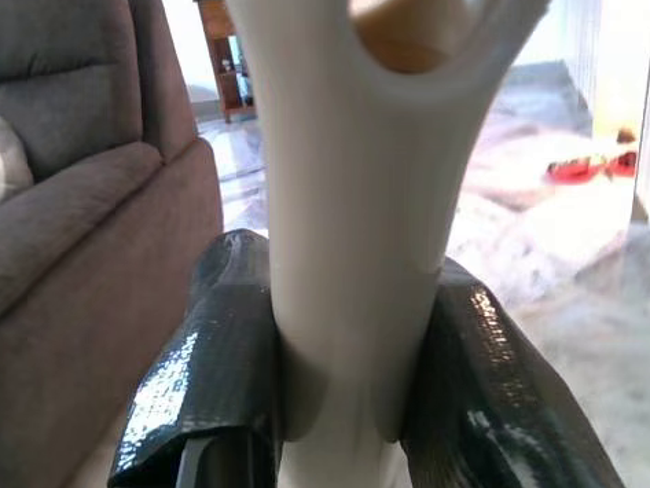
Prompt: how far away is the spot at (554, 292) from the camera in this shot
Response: 125.5 centimetres

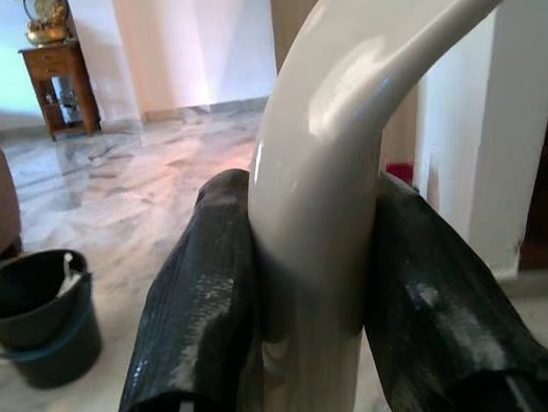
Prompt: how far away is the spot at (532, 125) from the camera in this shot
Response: 88.9 centimetres

